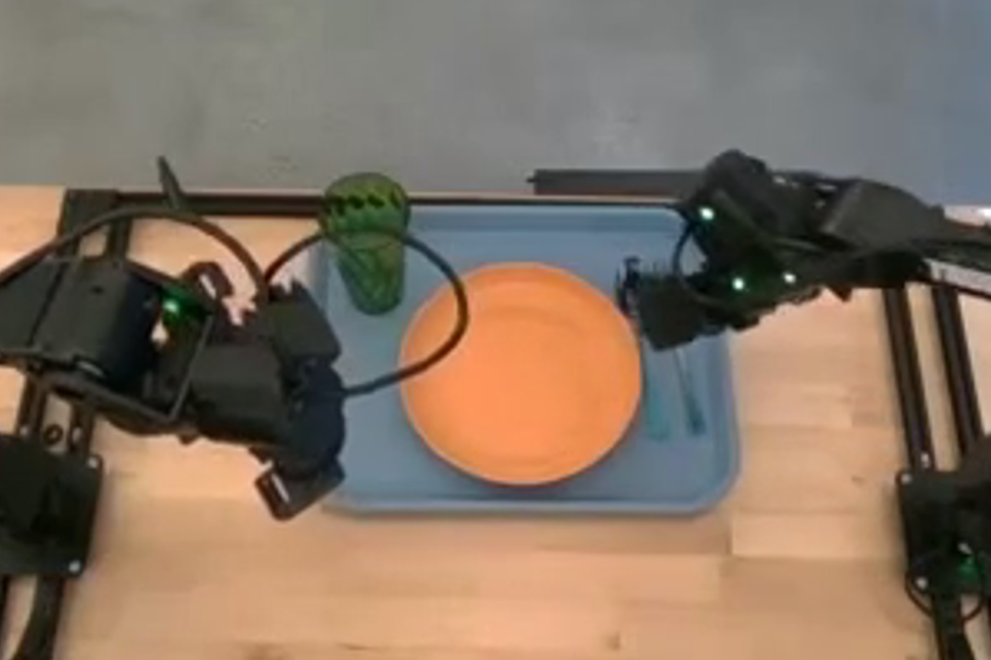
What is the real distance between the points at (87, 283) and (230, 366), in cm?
8.4
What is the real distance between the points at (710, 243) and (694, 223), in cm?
2.3
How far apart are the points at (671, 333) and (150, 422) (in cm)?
48.9
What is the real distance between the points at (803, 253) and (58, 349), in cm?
53.0
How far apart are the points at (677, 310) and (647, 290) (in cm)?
3.1
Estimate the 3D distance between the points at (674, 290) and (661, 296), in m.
0.015
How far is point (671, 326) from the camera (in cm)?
91.0
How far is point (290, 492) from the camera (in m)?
0.689
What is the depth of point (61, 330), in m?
0.534
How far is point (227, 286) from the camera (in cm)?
71.4
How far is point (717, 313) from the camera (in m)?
0.943
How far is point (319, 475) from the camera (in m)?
0.682
